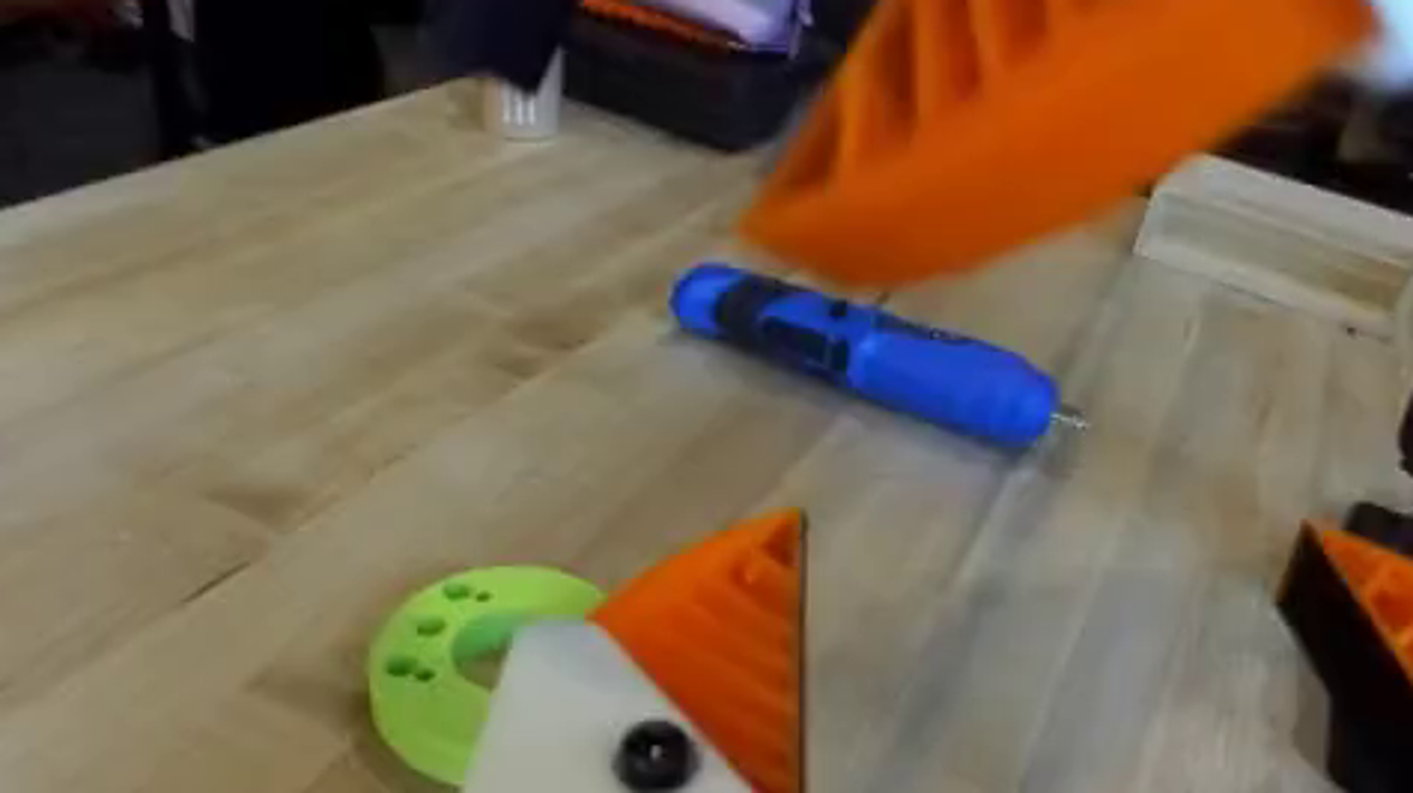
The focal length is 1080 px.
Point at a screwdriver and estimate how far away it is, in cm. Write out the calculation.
Pixel: (934, 374)
Edge pixels: (674, 287), (1084, 424)
Span in pixels = √((1084 − 674)² + (424 − 287)²) = 432 px
Physical span ≈ 23.0 cm
Distance = focal length × physical span ÷ span in pixels = 1080 × 23.0 ÷ 432 = 57.5 cm
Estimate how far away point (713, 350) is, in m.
0.58
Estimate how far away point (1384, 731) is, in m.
0.14
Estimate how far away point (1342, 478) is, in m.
0.58
